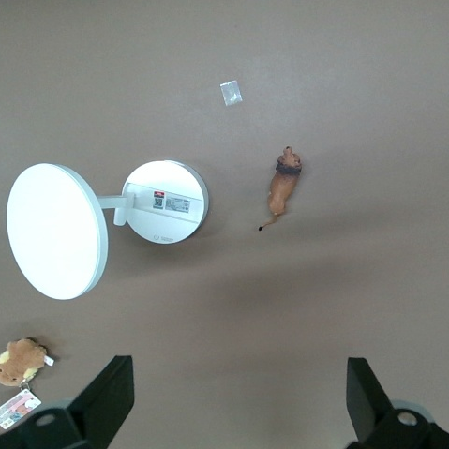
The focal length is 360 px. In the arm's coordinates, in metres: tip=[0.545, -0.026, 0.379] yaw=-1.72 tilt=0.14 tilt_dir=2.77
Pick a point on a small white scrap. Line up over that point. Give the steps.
Small white scrap: pixel (231, 92)
Where the gripper would land: (265, 211)
Offset right in the picture ~ -0.044 m
Offset up in the picture ~ 0.169 m
Picture right, in the arm's axes = (cos(yaw), sin(yaw)) = (cos(-1.72), sin(-1.72)) = (-0.149, -0.989)
Picture up, in the arm's axes = (-sin(yaw), cos(yaw)) = (0.989, -0.149)
Move = offset right * picture right + offset up * picture up = -0.044 * (-0.149, -0.989) + 0.169 * (0.989, -0.149) = (0.174, 0.018) m
New position = tip + move = (0.545, -0.026) + (0.174, 0.018) = (0.719, -0.008) m
Distance to move = sqrt(0.174**2 + 0.018**2) = 0.175 m
Lined up to begin with (within 0.02 m)? 0.175 >= 0.02, so no
